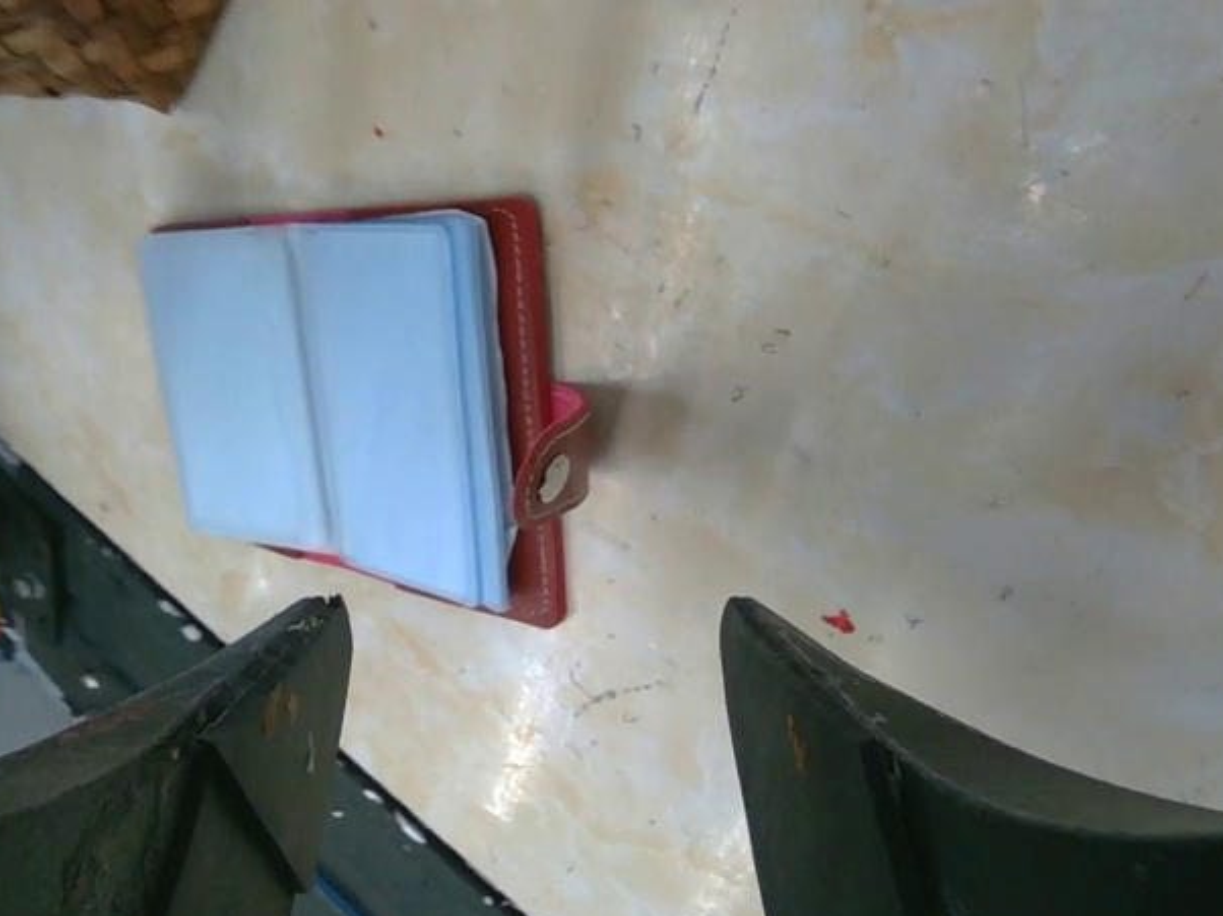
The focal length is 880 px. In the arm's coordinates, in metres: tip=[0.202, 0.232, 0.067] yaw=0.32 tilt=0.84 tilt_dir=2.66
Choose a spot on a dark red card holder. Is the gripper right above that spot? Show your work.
Dark red card holder: pixel (559, 472)
Where the gripper would land: (690, 527)
Offset right in the picture ~ -0.014 m
Offset up in the picture ~ 0.016 m
Picture right, in the arm's axes = (cos(yaw), sin(yaw)) = (cos(0.32), sin(0.32)) = (0.949, 0.315)
Picture up, in the arm's axes = (-sin(yaw), cos(yaw)) = (-0.315, 0.949)
Move = offset right * picture right + offset up * picture up = -0.014 * (0.949, 0.315) + 0.016 * (-0.315, 0.949) = (-0.018, 0.011) m
Goal = tip + move = (0.202, 0.232) + (-0.018, 0.011) = (0.184, 0.243) m
Length of the move = sqrt((-0.018)**2 + 0.011**2) = 0.021 m
Lined up (within 0.02 m)? 0.021 >= 0.02, so no
